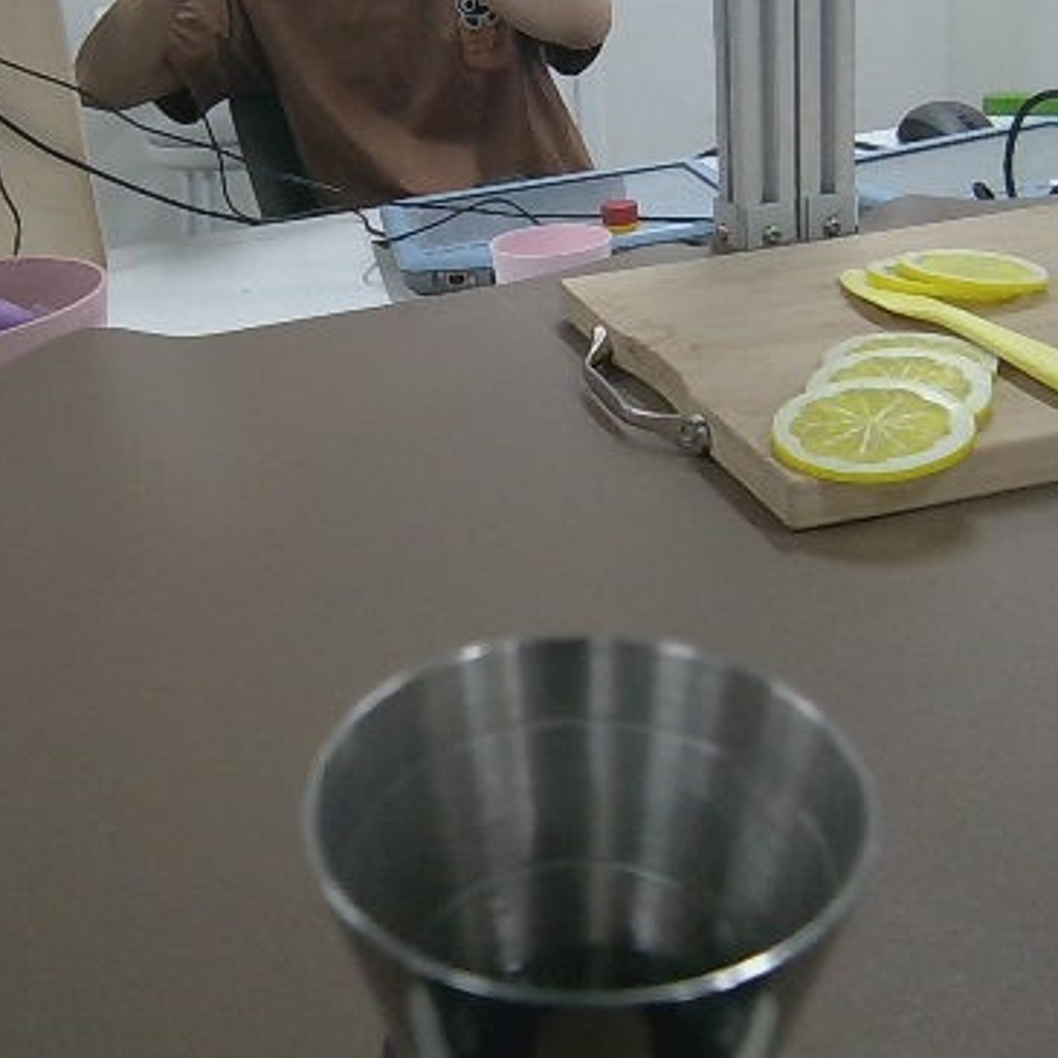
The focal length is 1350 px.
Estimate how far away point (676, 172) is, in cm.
120.5
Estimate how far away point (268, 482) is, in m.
0.47
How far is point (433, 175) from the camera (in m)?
1.59
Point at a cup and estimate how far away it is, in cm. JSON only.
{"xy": [589, 847], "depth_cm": 23.3}
